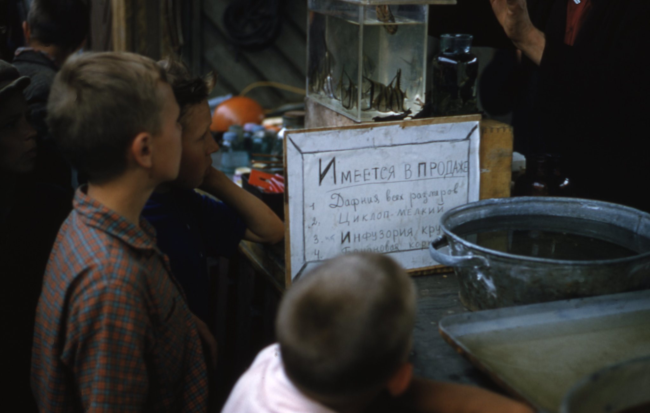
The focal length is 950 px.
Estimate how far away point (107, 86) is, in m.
1.55
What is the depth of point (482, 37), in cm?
249.1
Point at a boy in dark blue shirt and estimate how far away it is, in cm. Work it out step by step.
Position in the image: (201, 213)
Edge pixels: (178, 61), (207, 320)
Size in the image = √((207 - 178)² + (320 - 61)²) = 261 px
Physical size ≈ 51.7 cm
Depth = focal length × physical size / size in the image = 950 × 51.7 / 261 = 188.2 cm
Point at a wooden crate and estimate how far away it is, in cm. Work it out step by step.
Position in the image: (486, 156)
Edge pixels: (307, 111), (511, 163)
Size in the image = √((511 - 307)² + (163 - 111)²) = 211 px
Physical size ≈ 42.1 cm
Depth = focal length × physical size / size in the image = 950 × 42.1 / 211 = 189.5 cm
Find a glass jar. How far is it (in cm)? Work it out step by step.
Position in the image: (454, 76)
Edge pixels: (453, 114), (456, 34)
Size in the image = √((456 - 453)² + (114 - 34)²) = 80 px
Physical size ≈ 15.9 cm
Depth = focal length × physical size / size in the image = 950 × 15.9 / 80 = 188.8 cm
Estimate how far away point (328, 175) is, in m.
1.77
